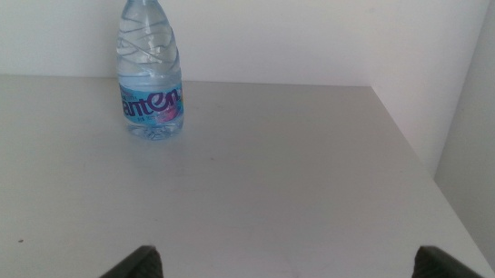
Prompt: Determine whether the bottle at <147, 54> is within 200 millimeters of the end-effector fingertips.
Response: No

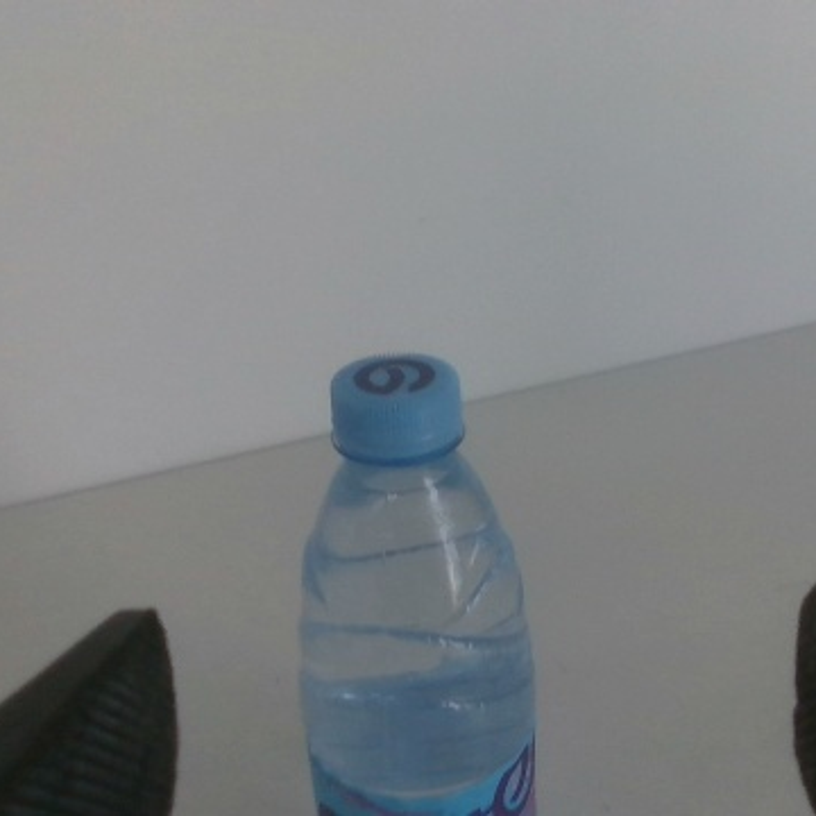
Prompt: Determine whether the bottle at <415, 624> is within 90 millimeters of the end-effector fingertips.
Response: No

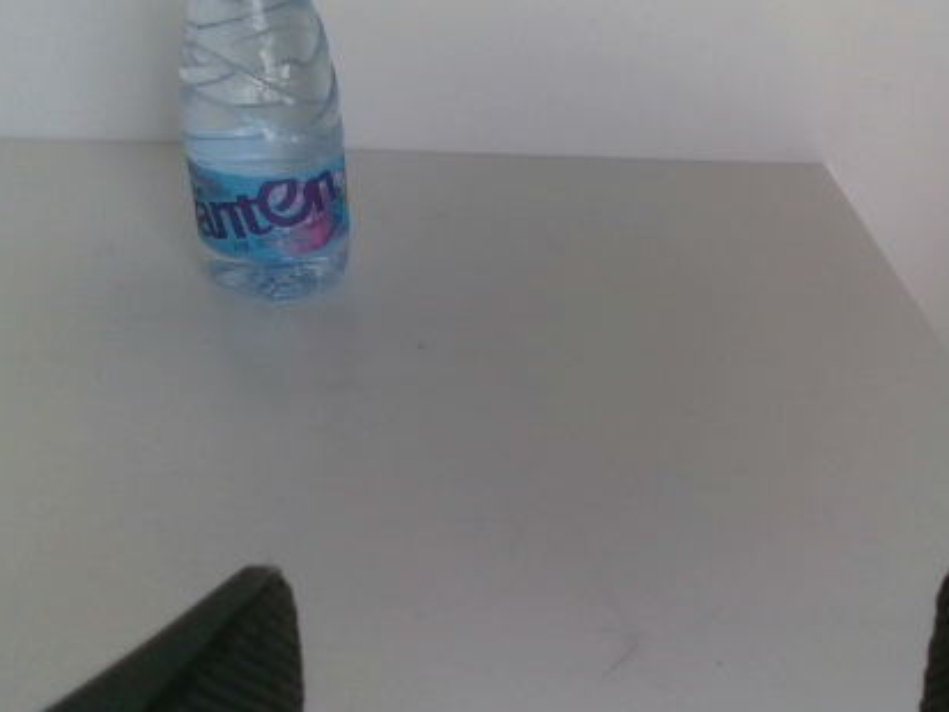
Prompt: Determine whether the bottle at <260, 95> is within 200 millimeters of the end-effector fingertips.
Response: No

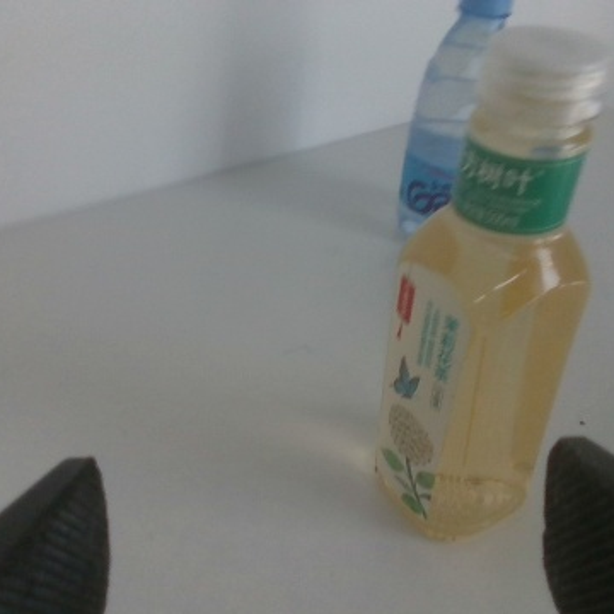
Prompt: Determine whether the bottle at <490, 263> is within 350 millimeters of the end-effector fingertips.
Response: Yes

